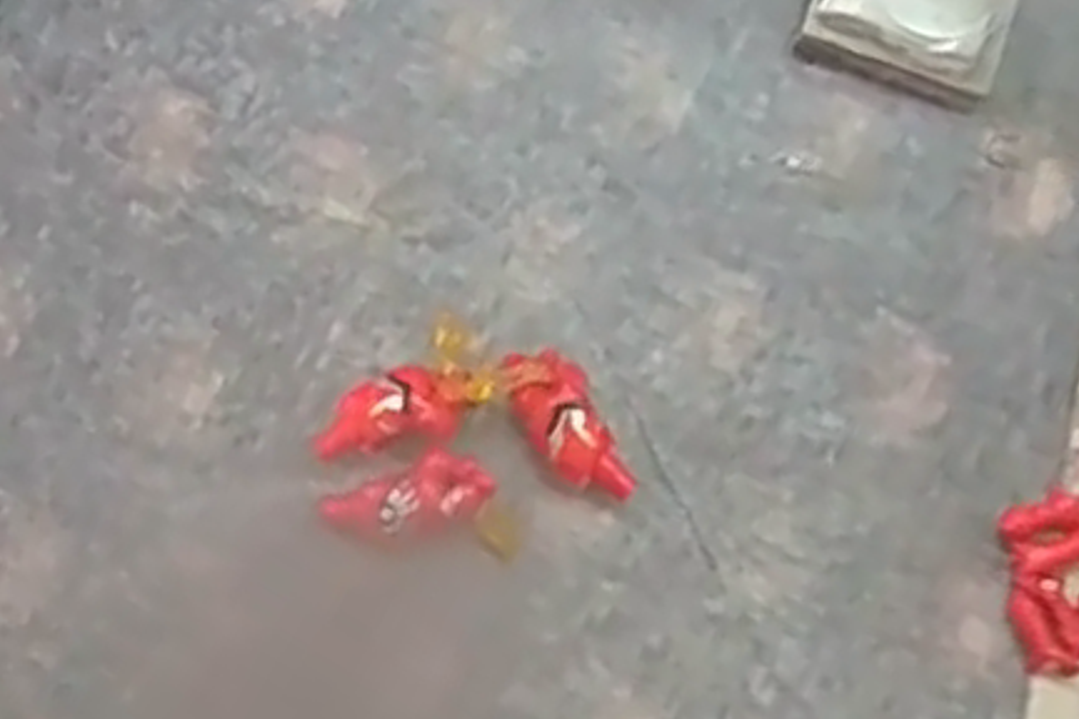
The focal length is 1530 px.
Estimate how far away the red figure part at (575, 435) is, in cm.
37.6
